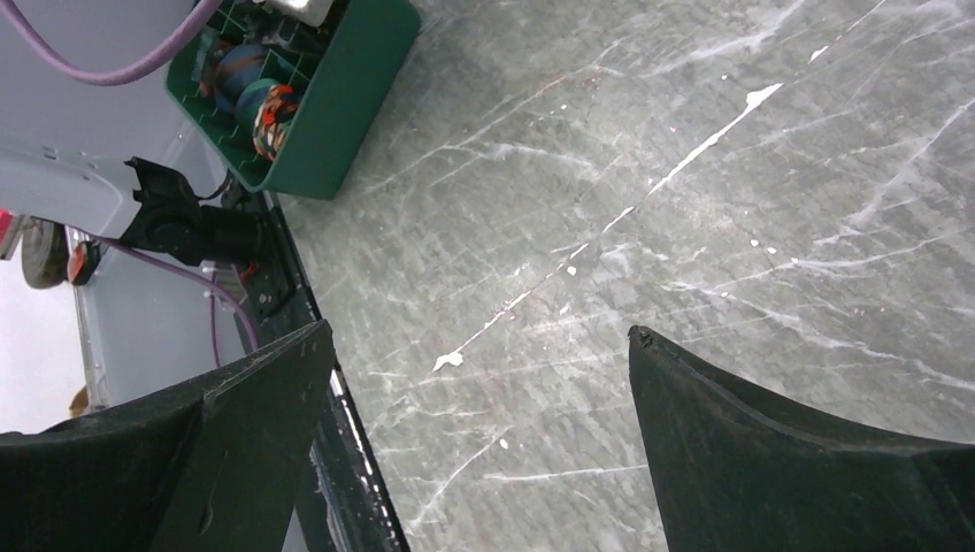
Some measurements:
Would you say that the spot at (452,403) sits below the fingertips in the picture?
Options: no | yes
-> yes
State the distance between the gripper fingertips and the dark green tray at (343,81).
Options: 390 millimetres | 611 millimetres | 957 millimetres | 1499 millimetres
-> 390 millimetres
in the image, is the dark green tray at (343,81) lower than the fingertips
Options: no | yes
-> no
